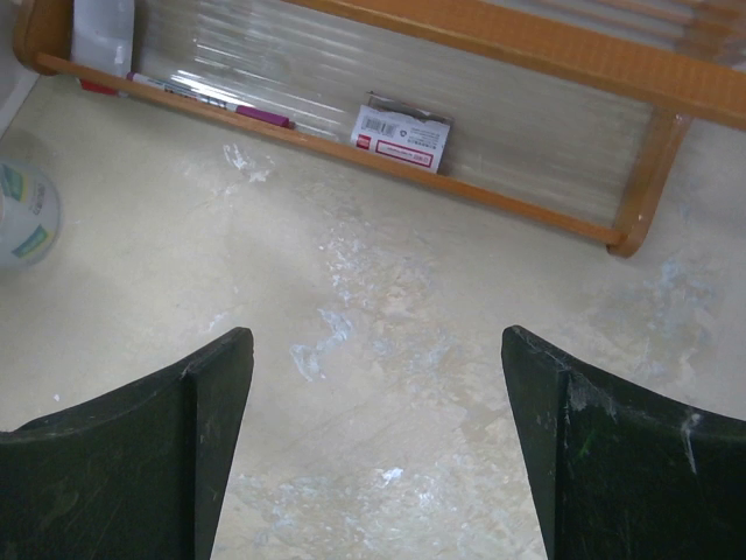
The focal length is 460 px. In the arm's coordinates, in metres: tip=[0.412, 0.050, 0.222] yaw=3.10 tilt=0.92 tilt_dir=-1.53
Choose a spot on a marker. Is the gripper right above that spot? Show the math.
Marker: at (262, 116)
Going straight down, the gripper lands at: (410, 311)
Error right in the image: about -0.112 m
Error up in the image: about 0.152 m
Image right, in the arm's axes = (cos(yaw), sin(yaw)) = (cos(3.10), sin(3.10)) = (-0.999, 0.042)
Image up, in the arm's axes = (-sin(yaw), cos(yaw)) = (-0.042, -0.999)
Move = error right * image right + error up * image up = -0.112 * (-0.999, 0.042) + 0.152 * (-0.042, -0.999) = (0.106, -0.157) m
Goal = tip + move = (0.412, 0.050) + (0.106, -0.157) = (0.518, -0.107) m
Length of the move = sqrt(0.106^2 + (-0.157)^2) = 0.189 m
Lined up (within 0.02 m)? 0.189 >= 0.02, so no
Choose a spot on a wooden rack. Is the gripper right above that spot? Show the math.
Wooden rack: at (682, 82)
Going straight down, the gripper lands at: (410, 311)
Error right in the image: about 0.121 m
Error up in the image: about 0.099 m
Image right, in the arm's axes = (cos(yaw), sin(yaw)) = (cos(3.10), sin(3.10)) = (-0.999, 0.042)
Image up, in the arm's axes = (-sin(yaw), cos(yaw)) = (-0.042, -0.999)
Move = error right * image right + error up * image up = 0.121 * (-0.999, 0.042) + 0.099 * (-0.042, -0.999) = (-0.125, -0.094) m
Goal = tip + move = (0.412, 0.050) + (-0.125, -0.094) = (0.287, -0.044) m
Length of the move = sqrt((-0.125)^2 + (-0.094)^2) = 0.156 m
Lined up (within 0.02 m)? 0.156 >= 0.02, so no
